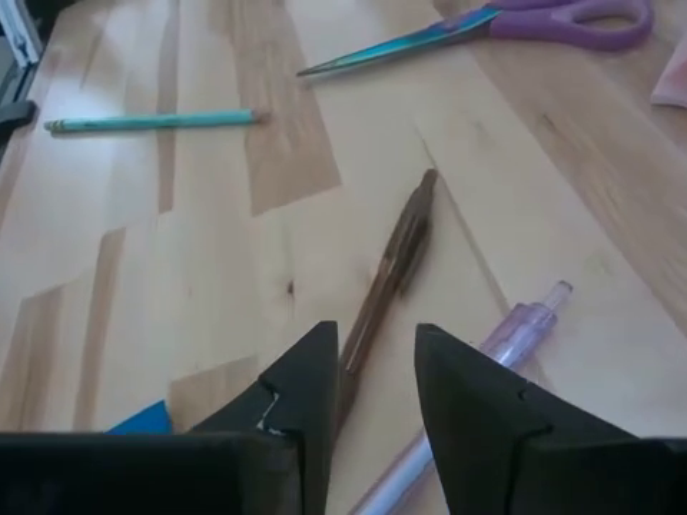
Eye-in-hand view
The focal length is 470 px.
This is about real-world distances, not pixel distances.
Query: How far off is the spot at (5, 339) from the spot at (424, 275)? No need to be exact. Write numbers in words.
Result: Twenty-one centimetres.
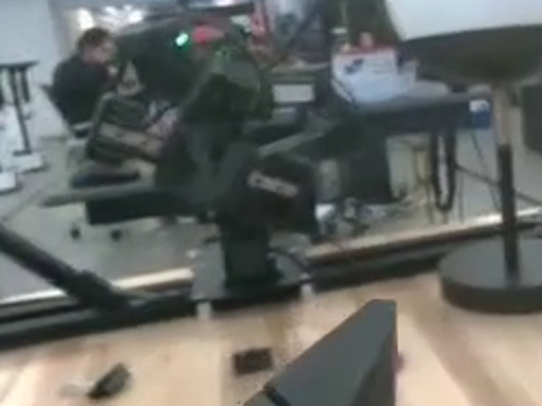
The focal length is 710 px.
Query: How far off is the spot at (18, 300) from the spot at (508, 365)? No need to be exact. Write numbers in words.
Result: Fifty-five centimetres.
